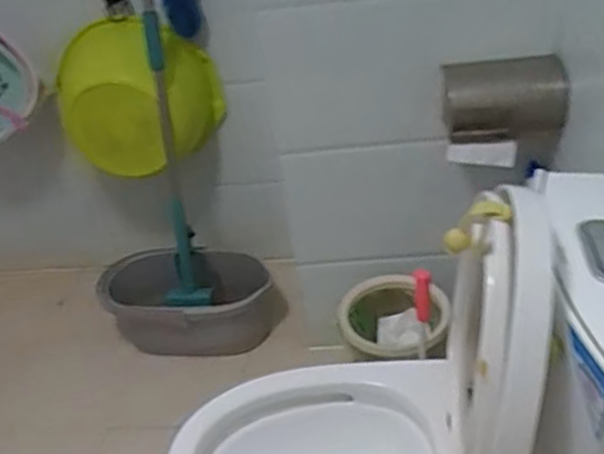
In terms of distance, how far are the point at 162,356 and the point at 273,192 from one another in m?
0.506

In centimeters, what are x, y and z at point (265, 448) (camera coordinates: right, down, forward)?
(-6.1, 36.9, 111.4)

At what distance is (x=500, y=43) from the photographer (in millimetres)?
1570

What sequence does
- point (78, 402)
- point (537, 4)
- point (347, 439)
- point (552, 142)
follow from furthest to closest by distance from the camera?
point (78, 402), point (537, 4), point (552, 142), point (347, 439)

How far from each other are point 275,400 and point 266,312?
1.724ft

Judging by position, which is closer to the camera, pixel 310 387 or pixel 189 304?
pixel 310 387

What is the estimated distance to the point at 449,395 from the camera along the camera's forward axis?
109.1 centimetres

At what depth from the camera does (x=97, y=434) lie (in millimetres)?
1574

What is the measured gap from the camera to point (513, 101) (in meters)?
1.221

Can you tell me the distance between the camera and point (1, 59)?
1.589 m

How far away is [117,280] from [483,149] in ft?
3.274

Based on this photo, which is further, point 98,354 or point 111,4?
point 98,354

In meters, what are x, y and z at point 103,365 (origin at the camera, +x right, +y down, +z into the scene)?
(-0.506, 0.354, 1.728)

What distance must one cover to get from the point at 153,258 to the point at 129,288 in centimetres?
11.6

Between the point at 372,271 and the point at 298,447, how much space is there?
0.520 meters

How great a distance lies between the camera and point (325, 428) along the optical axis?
1.126 metres

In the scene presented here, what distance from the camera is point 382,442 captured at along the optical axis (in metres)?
1.113

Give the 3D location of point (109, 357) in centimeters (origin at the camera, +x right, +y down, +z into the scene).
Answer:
(-49.7, 33.6, 174.3)

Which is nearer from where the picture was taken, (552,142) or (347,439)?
(347,439)

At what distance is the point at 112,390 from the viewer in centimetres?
167.3

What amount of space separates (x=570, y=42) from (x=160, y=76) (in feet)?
2.917

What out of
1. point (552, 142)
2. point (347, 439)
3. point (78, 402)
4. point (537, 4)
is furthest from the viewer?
point (78, 402)

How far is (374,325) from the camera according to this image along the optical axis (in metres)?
1.532
